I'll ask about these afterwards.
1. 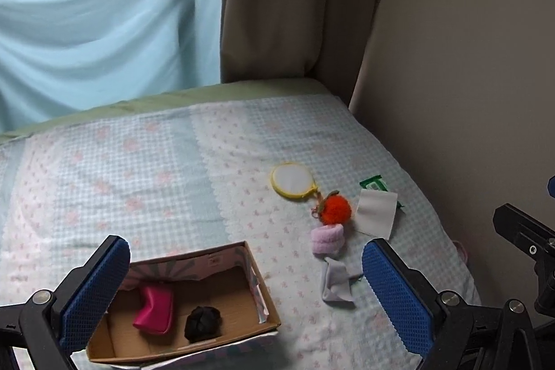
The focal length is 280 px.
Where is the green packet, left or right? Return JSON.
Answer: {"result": "right"}
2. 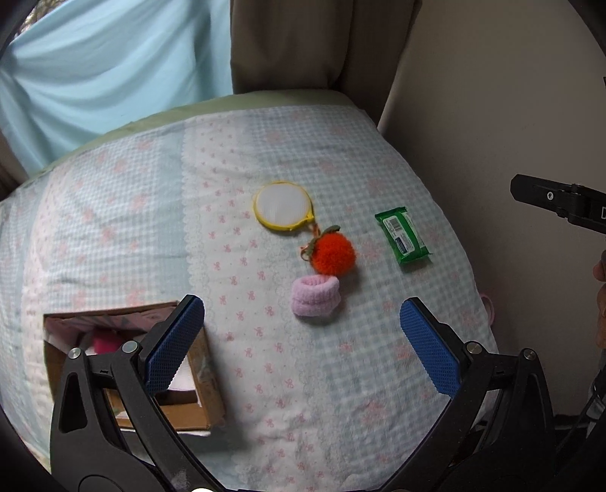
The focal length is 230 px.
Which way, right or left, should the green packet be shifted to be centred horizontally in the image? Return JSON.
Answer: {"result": "left"}
